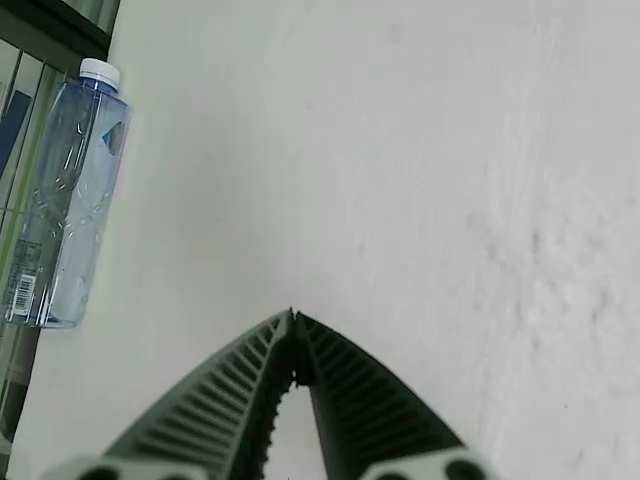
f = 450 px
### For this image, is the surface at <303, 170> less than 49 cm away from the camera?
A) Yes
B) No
A)

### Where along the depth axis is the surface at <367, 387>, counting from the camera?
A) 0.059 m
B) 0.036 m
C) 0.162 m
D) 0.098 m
D)

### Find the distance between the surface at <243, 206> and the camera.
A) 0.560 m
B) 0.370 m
B)

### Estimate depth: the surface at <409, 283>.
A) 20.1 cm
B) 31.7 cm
B)

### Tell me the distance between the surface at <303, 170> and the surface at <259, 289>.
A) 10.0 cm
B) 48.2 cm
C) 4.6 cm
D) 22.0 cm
A)

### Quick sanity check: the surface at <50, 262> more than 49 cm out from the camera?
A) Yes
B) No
B)

